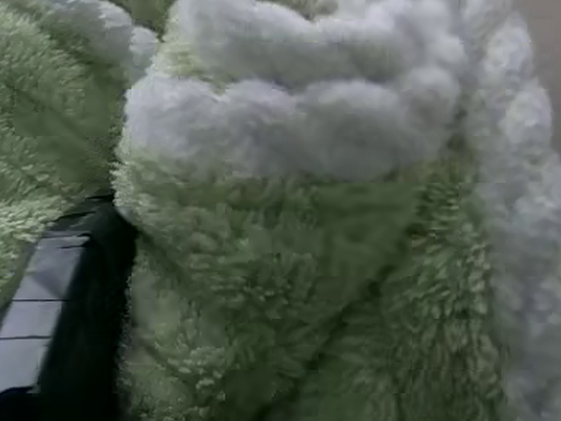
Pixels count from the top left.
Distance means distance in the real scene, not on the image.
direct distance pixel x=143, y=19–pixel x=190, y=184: 0.046 metres
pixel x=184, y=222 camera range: 0.062 metres
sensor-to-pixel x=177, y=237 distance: 0.063 metres
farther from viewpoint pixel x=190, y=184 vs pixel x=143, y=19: pixel x=143, y=19
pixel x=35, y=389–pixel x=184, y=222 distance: 0.022 metres
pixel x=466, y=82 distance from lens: 0.062 metres
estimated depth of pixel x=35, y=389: 0.055 metres
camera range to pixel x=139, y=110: 0.064 metres
